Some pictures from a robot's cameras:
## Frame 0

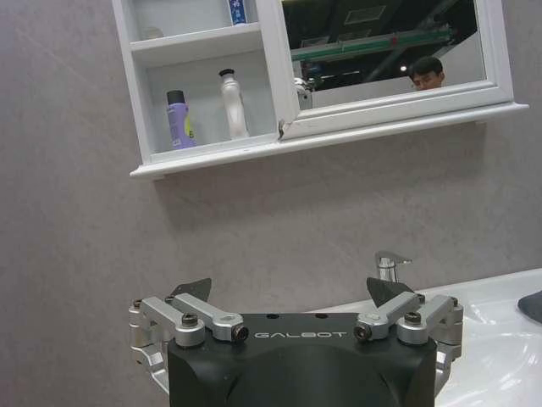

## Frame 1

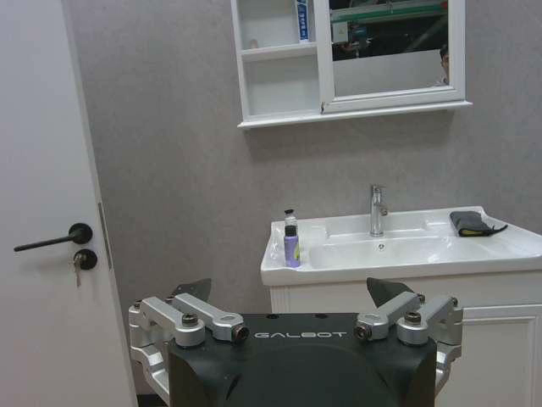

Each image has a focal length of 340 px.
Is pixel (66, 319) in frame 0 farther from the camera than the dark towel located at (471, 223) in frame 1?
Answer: no
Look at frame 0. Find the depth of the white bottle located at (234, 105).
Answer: 669 millimetres
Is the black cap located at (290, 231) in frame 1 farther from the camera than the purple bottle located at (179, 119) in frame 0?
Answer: yes
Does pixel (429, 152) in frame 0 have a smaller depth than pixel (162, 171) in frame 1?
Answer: yes
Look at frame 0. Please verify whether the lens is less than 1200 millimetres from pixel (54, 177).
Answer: yes
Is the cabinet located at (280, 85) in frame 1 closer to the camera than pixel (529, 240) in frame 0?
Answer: no
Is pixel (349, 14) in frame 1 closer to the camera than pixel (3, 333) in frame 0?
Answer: no
